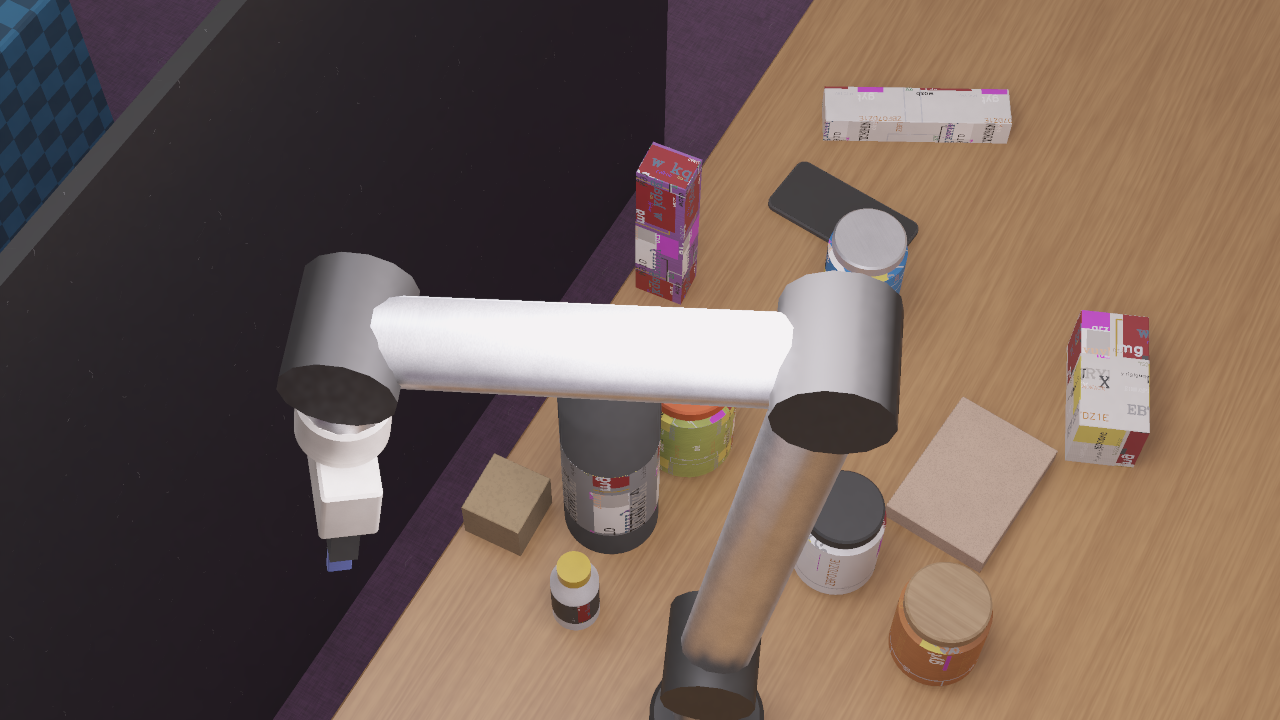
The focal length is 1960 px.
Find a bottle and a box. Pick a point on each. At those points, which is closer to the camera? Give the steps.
Bottle: at (575, 591), depth ≈ 171.1 cm
Box: at (916, 114), depth ≈ 202.7 cm
Comparison: 171.1 < 202.7
Closer to the camera: bottle
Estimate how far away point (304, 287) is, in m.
1.23
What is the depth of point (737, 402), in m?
1.17
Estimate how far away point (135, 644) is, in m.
2.10
